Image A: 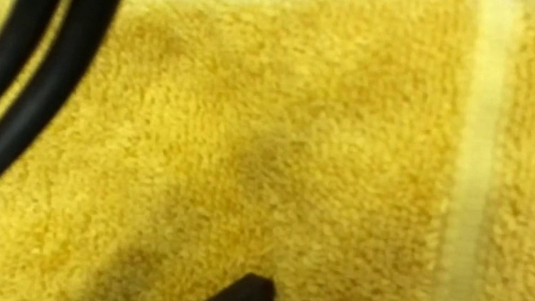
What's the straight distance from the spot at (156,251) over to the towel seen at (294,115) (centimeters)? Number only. 5.4
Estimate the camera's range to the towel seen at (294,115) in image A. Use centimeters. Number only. 14.2
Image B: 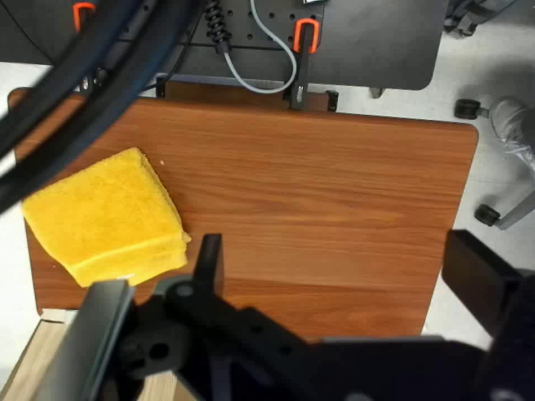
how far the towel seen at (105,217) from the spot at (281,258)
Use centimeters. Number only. 24.3
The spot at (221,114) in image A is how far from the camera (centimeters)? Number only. 14.8
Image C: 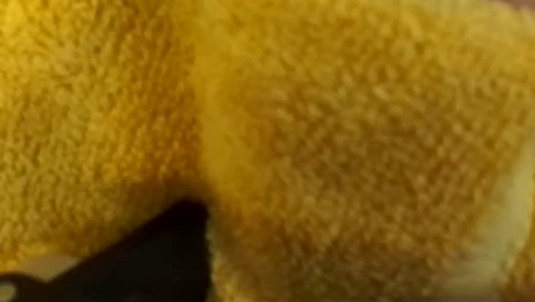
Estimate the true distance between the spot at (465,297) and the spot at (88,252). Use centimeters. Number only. 6.3
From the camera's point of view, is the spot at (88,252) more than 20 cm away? No
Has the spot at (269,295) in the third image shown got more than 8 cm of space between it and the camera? Yes
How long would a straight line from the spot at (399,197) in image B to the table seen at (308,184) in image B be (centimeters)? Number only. 12.3
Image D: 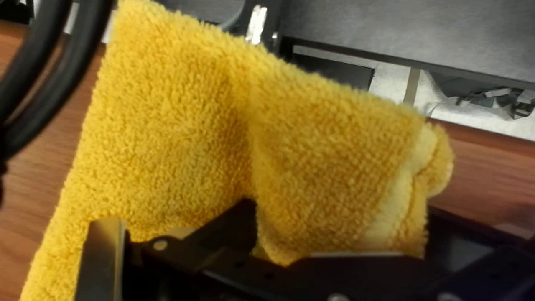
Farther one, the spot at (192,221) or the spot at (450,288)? spot at (192,221)
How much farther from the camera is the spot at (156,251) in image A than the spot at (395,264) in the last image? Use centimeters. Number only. 5.3
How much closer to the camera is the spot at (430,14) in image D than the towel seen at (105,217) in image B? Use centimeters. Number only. 35.7
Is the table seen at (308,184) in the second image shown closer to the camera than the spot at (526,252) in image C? No
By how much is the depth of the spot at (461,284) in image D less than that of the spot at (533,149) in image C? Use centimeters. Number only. 2.4
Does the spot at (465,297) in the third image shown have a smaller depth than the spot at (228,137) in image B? Yes
